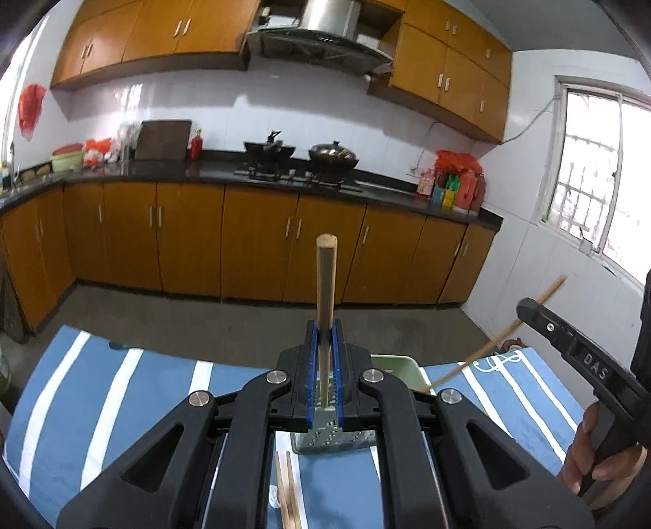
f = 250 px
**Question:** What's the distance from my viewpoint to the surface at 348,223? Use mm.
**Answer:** roughly 1388 mm

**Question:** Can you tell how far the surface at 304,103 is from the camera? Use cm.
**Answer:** roughly 151.1 cm

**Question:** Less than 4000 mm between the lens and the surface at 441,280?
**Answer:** yes

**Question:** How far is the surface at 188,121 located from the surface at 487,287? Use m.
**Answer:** roughly 2.589 m

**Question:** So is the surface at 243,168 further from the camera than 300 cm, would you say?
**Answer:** no

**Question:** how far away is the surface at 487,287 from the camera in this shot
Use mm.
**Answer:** roughly 1740 mm

